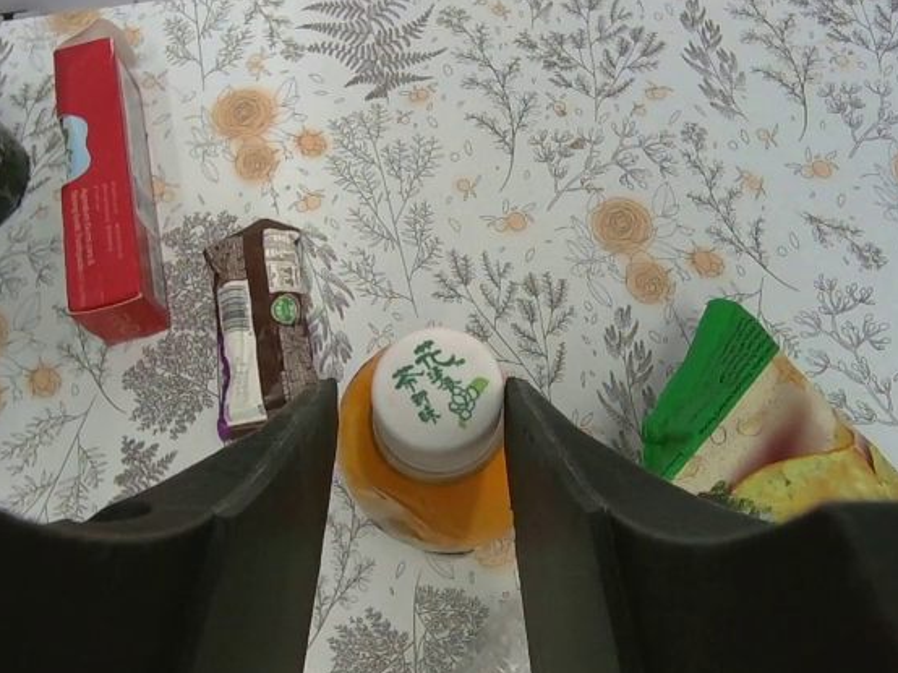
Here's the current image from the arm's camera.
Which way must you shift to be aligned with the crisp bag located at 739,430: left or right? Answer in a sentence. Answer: In the photo, the crisp bag located at 739,430 is found to the right of the gripper.
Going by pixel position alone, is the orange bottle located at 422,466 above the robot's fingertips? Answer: No.
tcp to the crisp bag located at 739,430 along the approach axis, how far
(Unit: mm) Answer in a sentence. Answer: The axial distance from the jaws to the crisp bag located at 739,430 is 48 mm.
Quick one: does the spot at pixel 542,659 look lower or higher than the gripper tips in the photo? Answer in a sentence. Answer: The spot at pixel 542,659 is lower in the photo.
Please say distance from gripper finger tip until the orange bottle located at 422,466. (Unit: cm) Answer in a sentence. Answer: From the end effector fingertips to the orange bottle located at 422,466 it is 1.7 cm.
